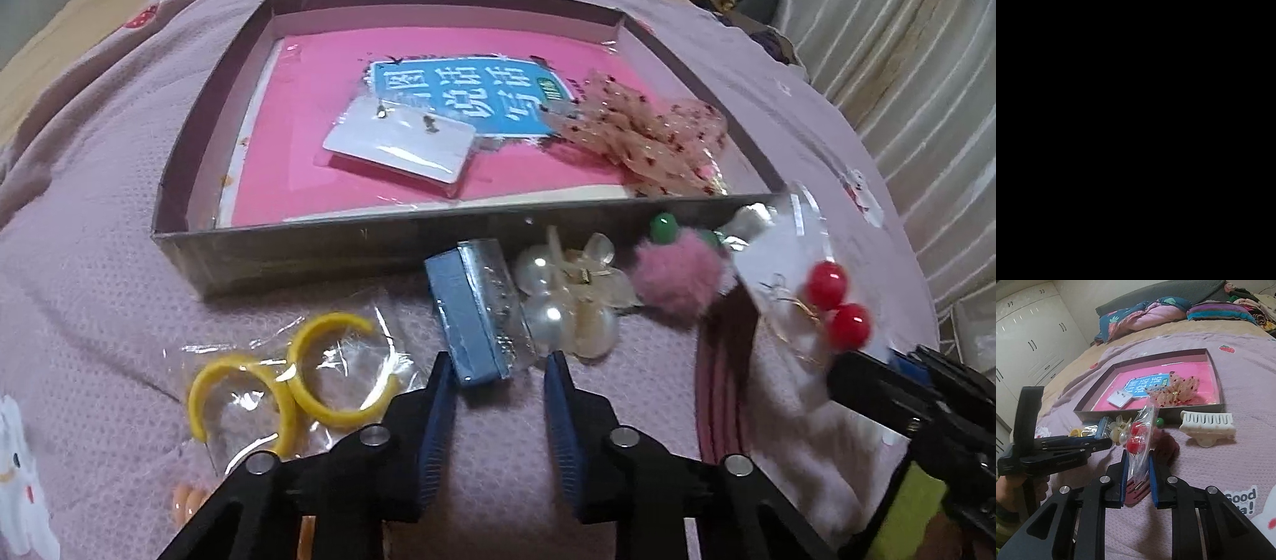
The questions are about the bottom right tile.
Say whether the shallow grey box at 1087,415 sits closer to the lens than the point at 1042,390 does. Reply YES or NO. NO
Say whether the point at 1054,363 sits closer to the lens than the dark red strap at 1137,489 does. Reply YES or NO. NO
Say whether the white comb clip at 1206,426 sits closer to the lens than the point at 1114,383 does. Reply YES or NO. YES
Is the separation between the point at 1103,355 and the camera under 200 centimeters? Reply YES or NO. YES
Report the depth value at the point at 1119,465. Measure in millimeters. Depth: 92 millimeters.
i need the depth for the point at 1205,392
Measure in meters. It's about 0.223 meters away.
